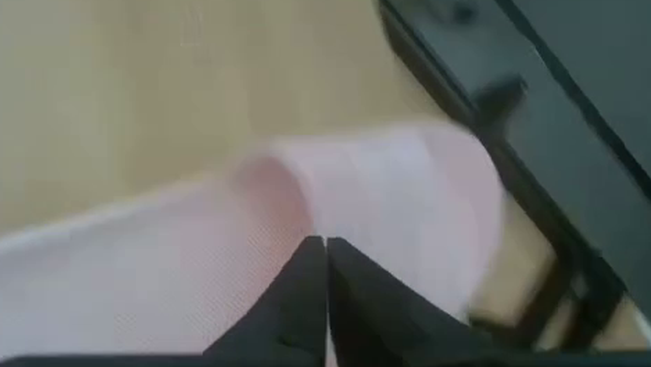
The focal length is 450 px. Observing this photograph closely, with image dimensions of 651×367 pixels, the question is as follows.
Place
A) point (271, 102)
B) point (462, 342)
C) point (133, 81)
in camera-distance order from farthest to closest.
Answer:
point (271, 102), point (133, 81), point (462, 342)

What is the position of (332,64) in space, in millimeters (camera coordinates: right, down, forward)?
(3, -59, 226)

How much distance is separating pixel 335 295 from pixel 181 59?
0.146 m

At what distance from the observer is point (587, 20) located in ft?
6.160

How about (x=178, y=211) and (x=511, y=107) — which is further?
(x=511, y=107)

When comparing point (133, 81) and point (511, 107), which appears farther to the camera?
point (511, 107)

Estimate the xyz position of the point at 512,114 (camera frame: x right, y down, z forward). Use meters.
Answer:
(0.177, -0.065, 0.439)

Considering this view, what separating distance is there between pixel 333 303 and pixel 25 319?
0.356 ft

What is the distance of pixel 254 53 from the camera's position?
0.209 metres

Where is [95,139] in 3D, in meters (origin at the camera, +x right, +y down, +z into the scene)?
(-0.094, -0.018, 0.175)

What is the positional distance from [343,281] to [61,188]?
0.136m

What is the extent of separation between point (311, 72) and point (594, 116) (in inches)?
75.81

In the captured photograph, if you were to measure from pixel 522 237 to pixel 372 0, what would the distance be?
32.2cm

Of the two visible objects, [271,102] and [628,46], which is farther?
[628,46]

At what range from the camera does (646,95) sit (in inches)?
77.37

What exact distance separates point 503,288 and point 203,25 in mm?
382

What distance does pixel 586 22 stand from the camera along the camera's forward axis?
187.3 cm

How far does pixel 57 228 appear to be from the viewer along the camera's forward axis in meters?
0.146

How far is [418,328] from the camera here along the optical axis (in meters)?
0.064

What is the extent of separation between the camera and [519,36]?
170.8 cm

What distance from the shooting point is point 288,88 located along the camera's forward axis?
21.4 centimetres

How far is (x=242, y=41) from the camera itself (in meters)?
0.207

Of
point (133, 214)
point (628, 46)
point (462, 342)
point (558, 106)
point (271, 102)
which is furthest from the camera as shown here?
point (628, 46)
